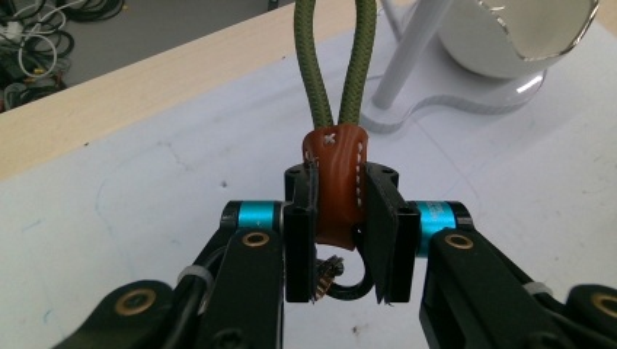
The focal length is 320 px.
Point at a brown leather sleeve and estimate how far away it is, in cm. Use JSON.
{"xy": [335, 143], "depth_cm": 10.3}
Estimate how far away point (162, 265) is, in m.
0.24
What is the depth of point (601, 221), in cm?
29.7
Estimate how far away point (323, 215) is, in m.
0.10
